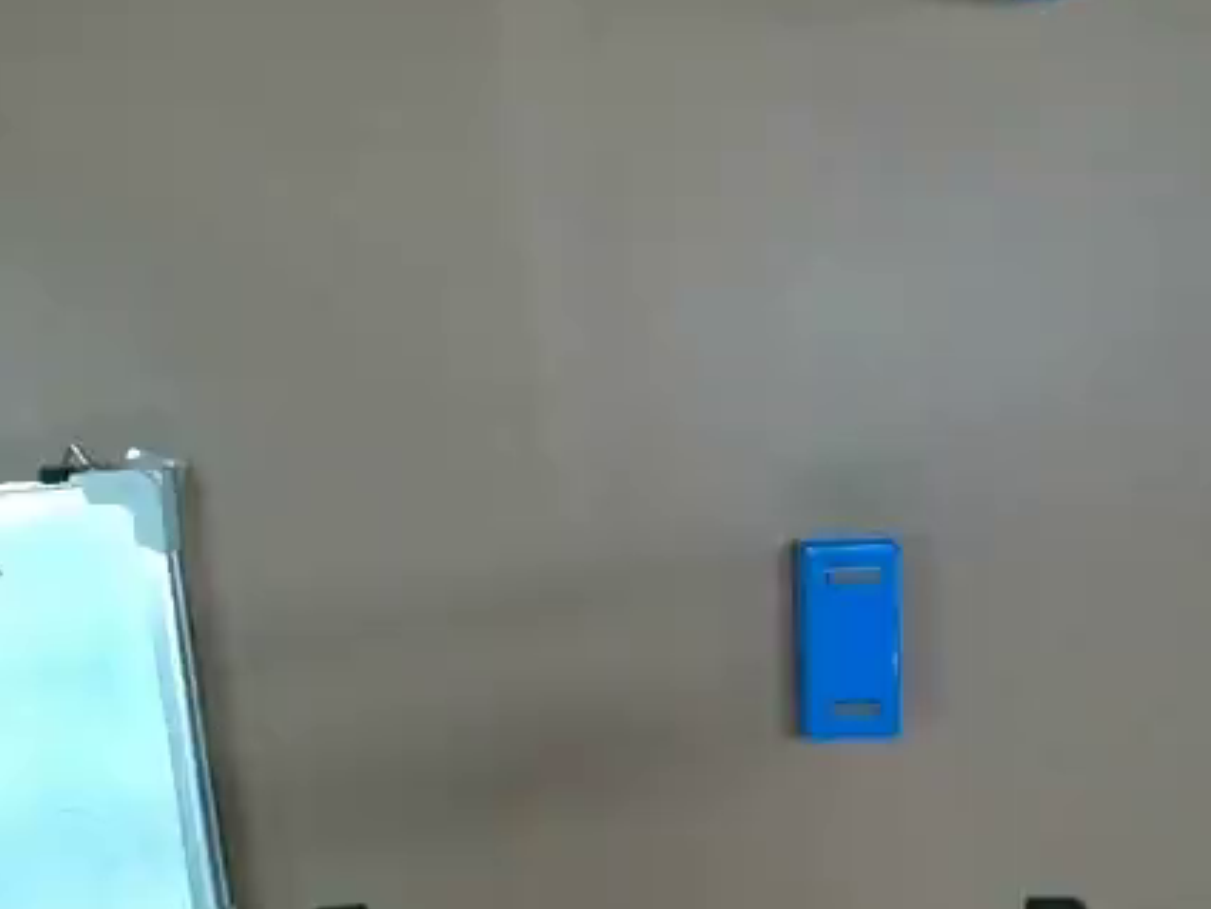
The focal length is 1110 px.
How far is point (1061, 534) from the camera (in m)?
0.624
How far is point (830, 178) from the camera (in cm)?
60.0
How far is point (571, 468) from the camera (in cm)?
60.7
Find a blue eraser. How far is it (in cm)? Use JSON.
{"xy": [844, 574], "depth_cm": 59.0}
